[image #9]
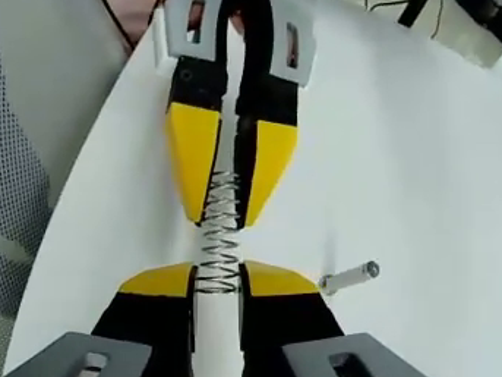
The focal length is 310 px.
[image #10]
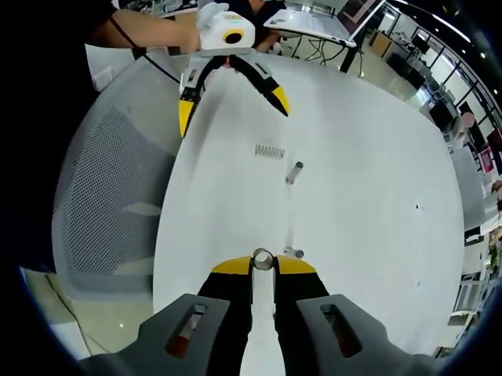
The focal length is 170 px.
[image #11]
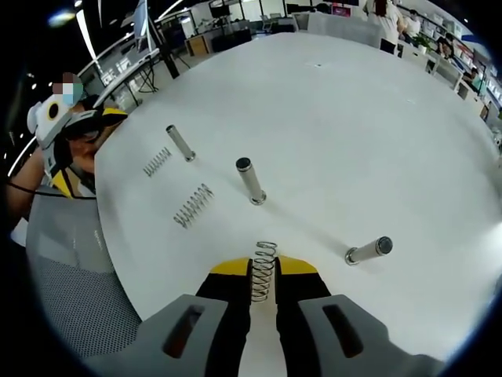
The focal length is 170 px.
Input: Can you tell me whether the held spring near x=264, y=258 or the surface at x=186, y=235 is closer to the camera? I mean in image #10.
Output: That's the held spring near x=264, y=258.
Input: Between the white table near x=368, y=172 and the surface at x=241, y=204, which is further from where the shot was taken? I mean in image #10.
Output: the white table near x=368, y=172
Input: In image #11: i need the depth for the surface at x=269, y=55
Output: Around 42.1 centimeters.
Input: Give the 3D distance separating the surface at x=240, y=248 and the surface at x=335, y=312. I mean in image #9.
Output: Roughly 9.1 centimeters in a straight line.
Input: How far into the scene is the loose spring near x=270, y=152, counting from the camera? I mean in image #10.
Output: 29.8 centimeters, roughly.
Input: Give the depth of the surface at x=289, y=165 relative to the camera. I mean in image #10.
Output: The depth is 29.2 centimeters.
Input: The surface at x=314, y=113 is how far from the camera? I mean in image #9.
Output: About 30.5 centimeters from the camera.
